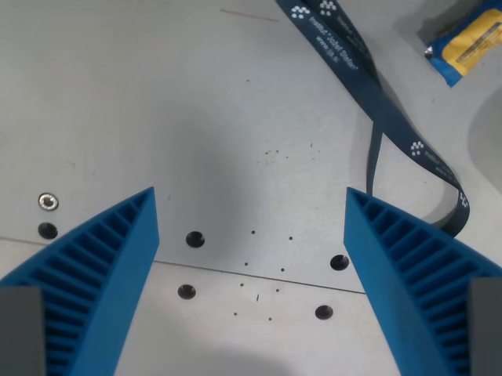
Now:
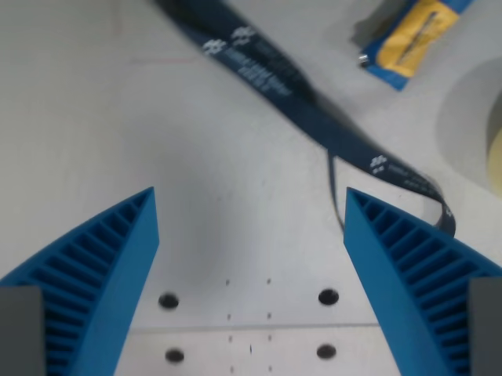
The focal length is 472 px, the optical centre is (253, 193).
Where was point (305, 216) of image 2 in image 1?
[338, 184]
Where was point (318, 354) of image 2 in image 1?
[316, 314]
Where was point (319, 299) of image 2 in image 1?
[330, 263]
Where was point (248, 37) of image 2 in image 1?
[329, 11]
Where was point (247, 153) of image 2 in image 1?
[302, 116]
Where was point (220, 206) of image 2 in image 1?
[264, 160]
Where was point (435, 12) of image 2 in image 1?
[499, 23]
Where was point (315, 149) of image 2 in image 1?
[363, 124]
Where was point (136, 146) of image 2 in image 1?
[204, 89]
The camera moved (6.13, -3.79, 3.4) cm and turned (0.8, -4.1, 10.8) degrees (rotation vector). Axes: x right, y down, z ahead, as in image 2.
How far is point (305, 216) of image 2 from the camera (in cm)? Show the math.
Same point in image 1: (338, 184)
Lens distortion: small
With the camera's turn undone = (338, 184) rotated by (-0.8, 4.1, -10.8) degrees = (371, 171)
Disparity in x = 371 − 305 = 66 px
Pixels from centre = 371 − 253 = 118 px
Depth = (focal length × move right − pixels from centre × move ahead) ÷ disparity = (472 × 6.13 − 118 × 3.4) ÷ 66 = (2893.36 − 401.2) ÷ 66 = 2492.16 ÷ 66 = 37.8 cm
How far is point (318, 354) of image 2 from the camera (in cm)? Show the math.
Same point in image 1: (316, 314)
Lens distortion: small
With the camera's turn undone = (316, 314) rotated by (-0.8, 4.1, -10.8) degrees = (374, 305)
Disparity in x = 374 − 318 = 56 px
Pixels from centre = 374 − 253 = 121 px
Depth = (focal length × move right − pixels from centre × move ahead) ÷ disparity = (472 × 6.13 − 121 × 3.4) ÷ 56 = (2893.36 − 411.4) ÷ 56 = 2481.96 ÷ 56 = 44.3 cm
